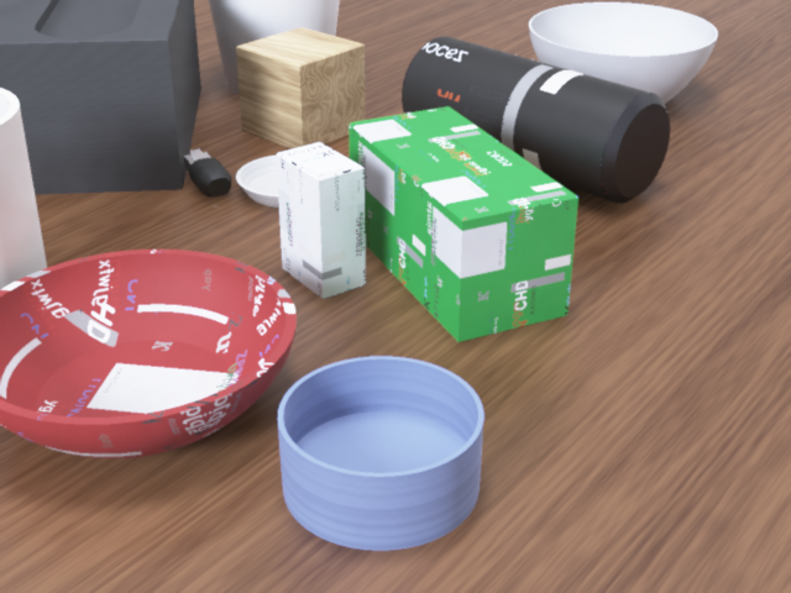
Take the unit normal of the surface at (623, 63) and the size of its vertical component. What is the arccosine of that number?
78 deg
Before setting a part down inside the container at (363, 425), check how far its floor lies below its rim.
0.021 m
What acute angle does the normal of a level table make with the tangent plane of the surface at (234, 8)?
8 deg
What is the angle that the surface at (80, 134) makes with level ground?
90 deg
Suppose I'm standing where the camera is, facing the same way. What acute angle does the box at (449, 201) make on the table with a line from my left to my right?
65 deg
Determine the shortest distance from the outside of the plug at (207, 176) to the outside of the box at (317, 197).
0.077 m
